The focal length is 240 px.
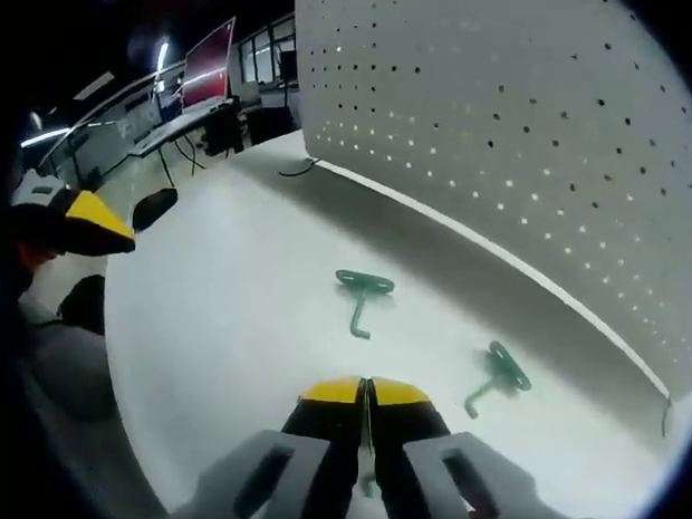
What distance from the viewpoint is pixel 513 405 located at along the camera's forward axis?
0.348 feet

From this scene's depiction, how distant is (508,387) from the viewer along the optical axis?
116mm

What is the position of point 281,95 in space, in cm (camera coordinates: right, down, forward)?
(-73.3, -179.0, 205.9)

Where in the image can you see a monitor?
[210, 59]

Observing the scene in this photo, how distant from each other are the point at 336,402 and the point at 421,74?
241mm

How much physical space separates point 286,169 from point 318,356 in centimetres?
29.8

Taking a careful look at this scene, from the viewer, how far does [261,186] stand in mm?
312

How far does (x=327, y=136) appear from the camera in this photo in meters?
0.29

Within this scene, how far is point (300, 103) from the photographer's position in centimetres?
29.1

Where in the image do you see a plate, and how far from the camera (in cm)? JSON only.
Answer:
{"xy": [364, 290], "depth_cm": 17.9}

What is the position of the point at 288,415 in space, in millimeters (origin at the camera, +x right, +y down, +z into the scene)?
(-37, 95, 119)

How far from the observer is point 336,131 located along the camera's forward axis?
27.5 cm

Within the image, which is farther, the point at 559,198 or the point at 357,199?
the point at 357,199

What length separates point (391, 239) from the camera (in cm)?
22.2

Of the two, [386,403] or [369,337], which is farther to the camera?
[369,337]

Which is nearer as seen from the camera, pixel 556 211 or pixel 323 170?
pixel 556 211

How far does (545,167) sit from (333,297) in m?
0.20

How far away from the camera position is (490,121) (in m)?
0.14
